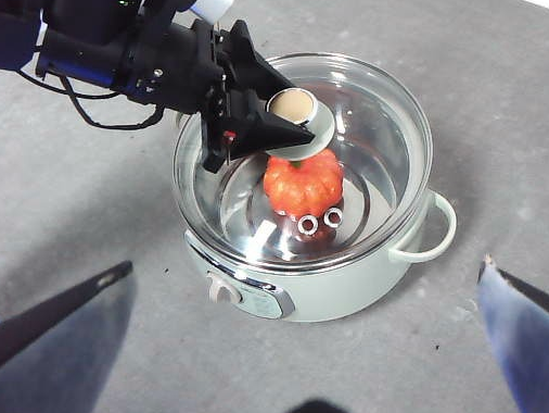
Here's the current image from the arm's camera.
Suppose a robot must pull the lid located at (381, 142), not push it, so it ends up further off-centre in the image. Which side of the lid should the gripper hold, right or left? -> right
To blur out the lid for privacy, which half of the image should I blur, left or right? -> right
